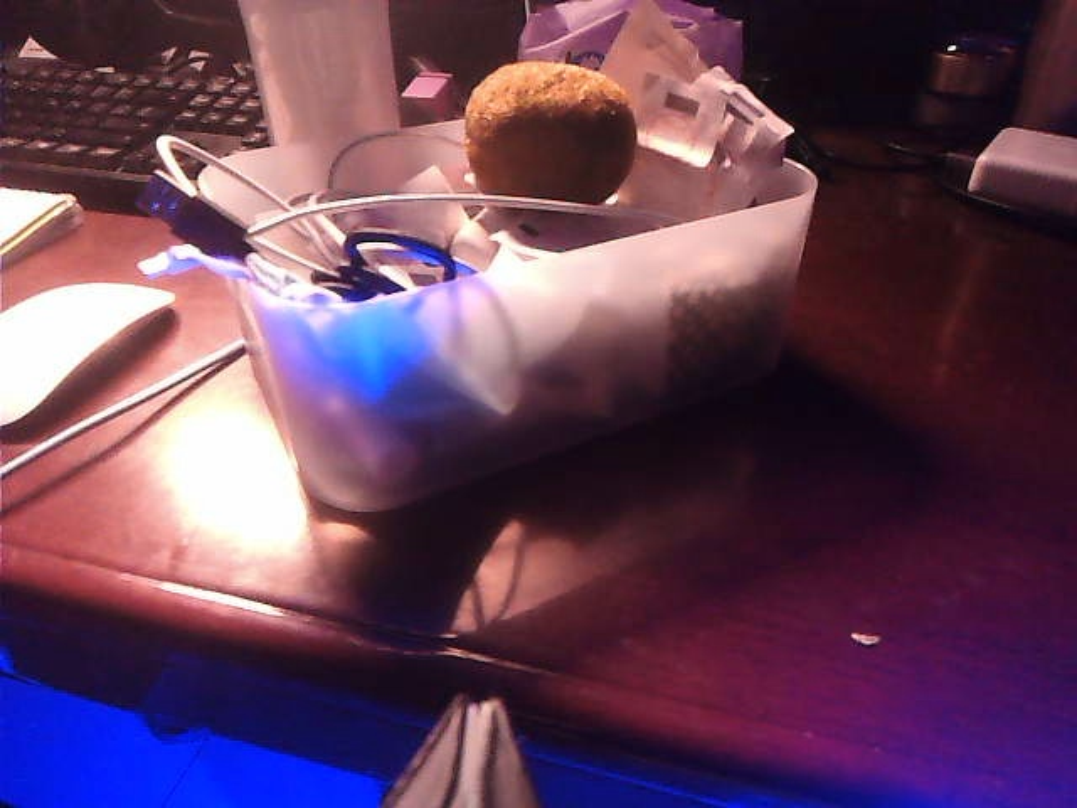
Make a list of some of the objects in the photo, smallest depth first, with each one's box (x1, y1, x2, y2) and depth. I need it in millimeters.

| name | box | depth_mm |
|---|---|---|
| translucent plastic bin | [229, 145, 816, 510] | 246 |
| white cable | [247, 192, 678, 237] | 263 |
| white cable | [157, 135, 345, 269] | 283 |
| brown fuzzy toy | [464, 62, 636, 204] | 294 |
| white computer mouse | [0, 283, 175, 426] | 340 |
| white cable | [0, 340, 246, 478] | 347 |
| notepad | [0, 187, 82, 266] | 439 |
| white plastic adapter | [968, 128, 1077, 219] | 479 |
| black keyboard | [0, 59, 269, 212] | 513 |
| black cable | [789, 131, 1077, 239] | 522 |
| purple bag | [518, 0, 742, 79] | 530 |

